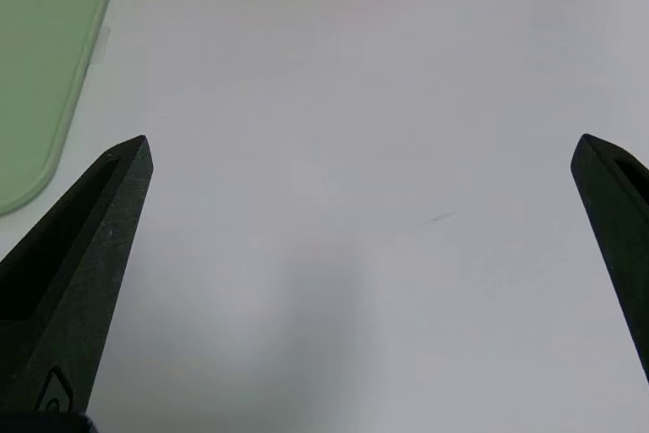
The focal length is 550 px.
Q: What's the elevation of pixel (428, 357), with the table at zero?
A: About 0mm.
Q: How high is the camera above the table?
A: About 246mm.
